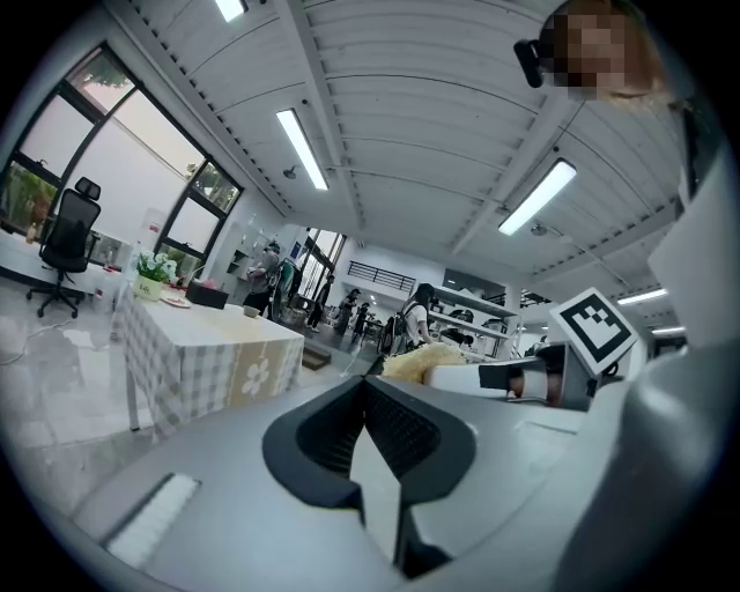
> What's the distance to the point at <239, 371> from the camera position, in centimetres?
54.9
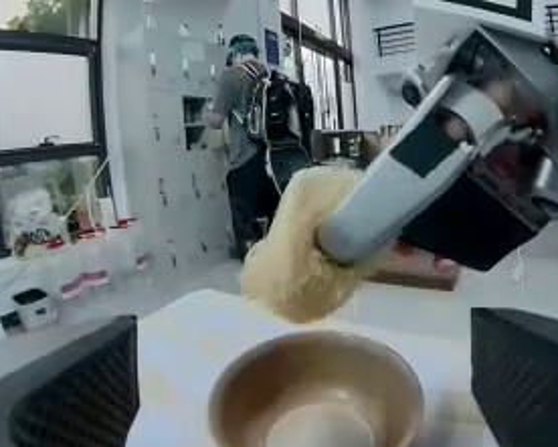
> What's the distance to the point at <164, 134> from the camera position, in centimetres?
205.1
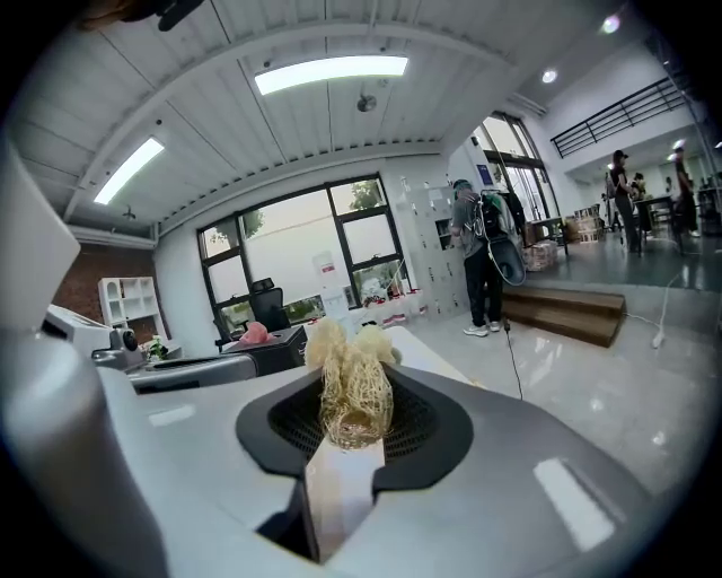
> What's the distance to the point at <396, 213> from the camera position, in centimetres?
262.5
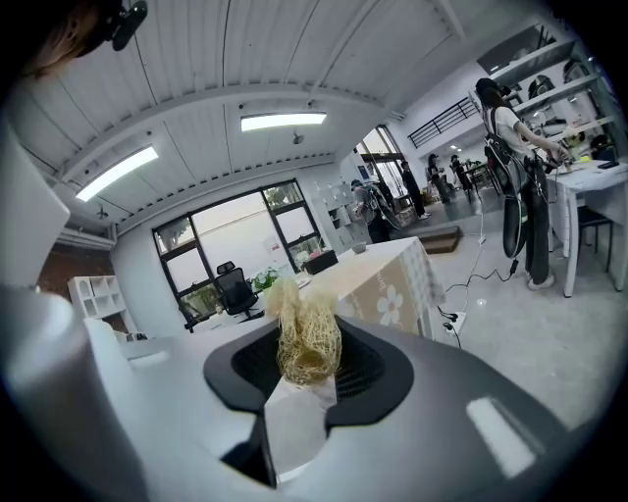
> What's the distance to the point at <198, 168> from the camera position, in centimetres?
202.5
